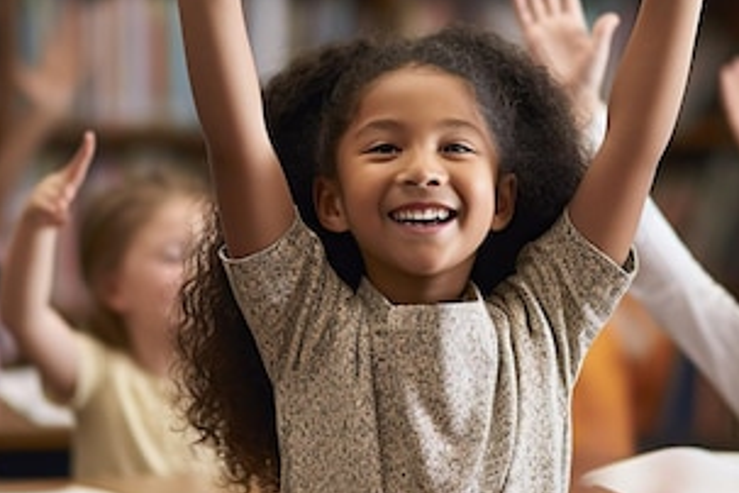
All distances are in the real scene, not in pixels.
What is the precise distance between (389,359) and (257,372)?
20 cm

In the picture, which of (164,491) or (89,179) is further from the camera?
(89,179)

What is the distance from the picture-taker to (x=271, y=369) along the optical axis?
2.04m

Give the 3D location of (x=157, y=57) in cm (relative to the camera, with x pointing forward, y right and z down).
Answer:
(558, -50, -44)

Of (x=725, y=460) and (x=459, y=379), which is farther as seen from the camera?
(x=725, y=460)

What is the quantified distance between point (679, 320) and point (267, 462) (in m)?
0.86

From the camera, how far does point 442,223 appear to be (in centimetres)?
200

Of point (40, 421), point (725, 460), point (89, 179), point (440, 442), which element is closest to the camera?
point (440, 442)

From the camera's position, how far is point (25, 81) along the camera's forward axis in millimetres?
5017

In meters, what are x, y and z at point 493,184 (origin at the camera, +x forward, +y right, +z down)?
(2.08, 0.11, -0.05)

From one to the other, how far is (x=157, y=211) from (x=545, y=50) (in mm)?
907

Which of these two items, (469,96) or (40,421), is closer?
(469,96)

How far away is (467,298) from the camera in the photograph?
207 centimetres

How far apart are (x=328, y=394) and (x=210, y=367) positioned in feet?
0.67

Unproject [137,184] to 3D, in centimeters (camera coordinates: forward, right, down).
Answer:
(356, -35, -9)

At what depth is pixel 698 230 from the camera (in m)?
6.00

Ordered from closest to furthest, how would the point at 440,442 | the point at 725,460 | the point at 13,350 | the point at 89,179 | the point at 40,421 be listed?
the point at 440,442 < the point at 725,460 < the point at 40,421 < the point at 13,350 < the point at 89,179

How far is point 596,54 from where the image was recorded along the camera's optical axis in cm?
264

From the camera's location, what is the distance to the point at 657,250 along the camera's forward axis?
2.85 metres

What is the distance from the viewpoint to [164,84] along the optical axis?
557cm

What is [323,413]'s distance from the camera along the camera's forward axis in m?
1.98

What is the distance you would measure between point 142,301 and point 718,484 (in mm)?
1088

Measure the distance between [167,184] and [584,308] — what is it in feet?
5.30
